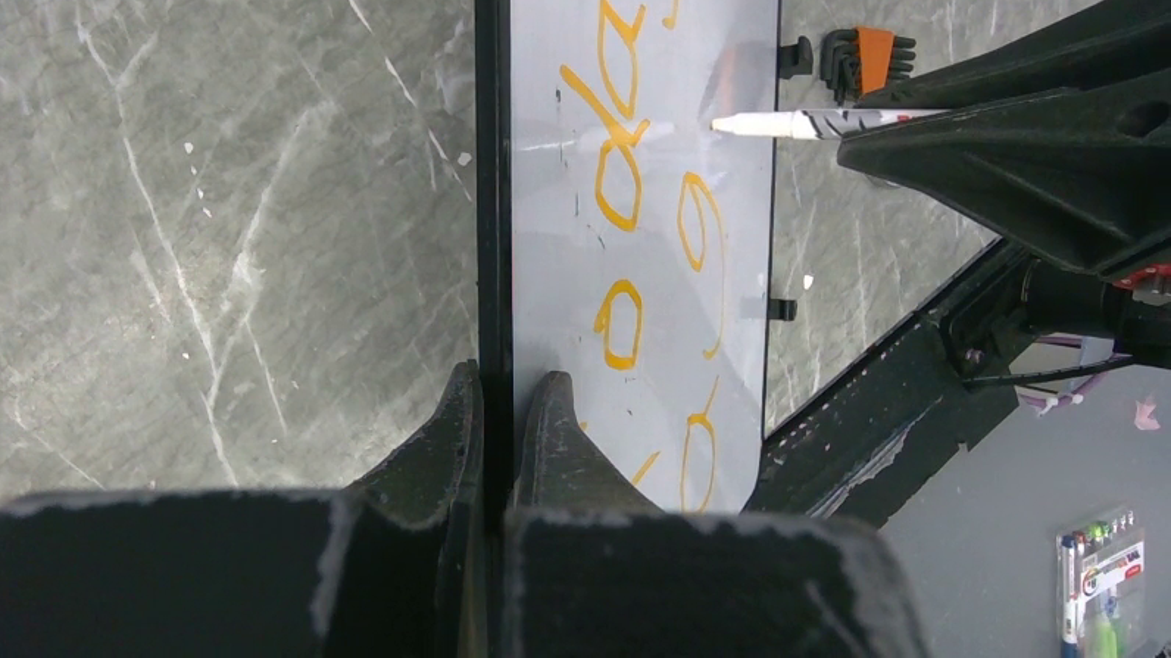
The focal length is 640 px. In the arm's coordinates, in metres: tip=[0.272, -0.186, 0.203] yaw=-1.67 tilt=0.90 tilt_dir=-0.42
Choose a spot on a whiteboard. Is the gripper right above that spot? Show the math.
Whiteboard: at (645, 25)
Spot straight below the gripper: (399, 322)
Error right in the picture ≈ 0.046 m
Error up in the picture ≈ 0.098 m
Picture right, in the arm's axes = (cos(yaw), sin(yaw)) = (cos(-1.67), sin(-1.67)) = (-0.099, -0.995)
Picture up, in the arm's axes = (-sin(yaw), cos(yaw)) = (0.995, -0.099)
Move = error right × picture right + error up × picture up = 0.046 × (-0.099, -0.995) + 0.098 × (0.995, -0.099) = (0.093, -0.055) m
Target = tip + move = (0.272, -0.186) + (0.093, -0.055) = (0.365, -0.241) m
Distance to move = √(0.093² + (-0.055)²) = 0.108 m
Lined up (within 0.02 m)? 0.108 ≥ 0.02, so no
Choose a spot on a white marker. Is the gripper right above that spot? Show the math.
White marker: at (814, 124)
Spot straight below the gripper: (399, 322)
Error right in the picture ≈ 0.109 m
Error up in the picture ≈ 0.076 m
Picture right, in the arm's axes = (cos(yaw), sin(yaw)) = (cos(-1.67), sin(-1.67)) = (-0.099, -0.995)
Picture up, in the arm's axes = (-sin(yaw), cos(yaw)) = (0.995, -0.099)
Move = error right × picture right + error up × picture up = 0.109 × (-0.099, -0.995) + 0.076 × (0.995, -0.099) = (0.065, -0.116) m
Target = tip + move = (0.272, -0.186) + (0.065, -0.116) = (0.337, -0.302) m
Distance to move = √(0.065² + (-0.116)²) = 0.133 m
Lined up (within 0.02 m)? 0.133 ≥ 0.02, so no
